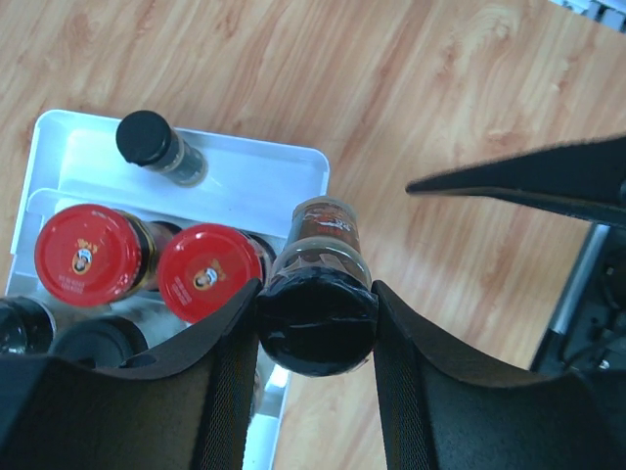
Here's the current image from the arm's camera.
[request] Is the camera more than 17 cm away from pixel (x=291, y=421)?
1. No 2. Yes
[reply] 2
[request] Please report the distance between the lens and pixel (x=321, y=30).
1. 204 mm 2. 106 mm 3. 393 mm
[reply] 3
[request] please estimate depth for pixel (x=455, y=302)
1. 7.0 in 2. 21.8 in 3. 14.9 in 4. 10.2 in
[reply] 3
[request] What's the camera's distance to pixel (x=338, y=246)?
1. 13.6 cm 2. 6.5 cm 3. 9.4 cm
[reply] 1
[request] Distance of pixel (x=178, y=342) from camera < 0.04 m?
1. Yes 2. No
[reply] 2
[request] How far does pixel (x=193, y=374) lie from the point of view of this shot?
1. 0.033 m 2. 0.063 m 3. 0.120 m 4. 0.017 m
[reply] 2
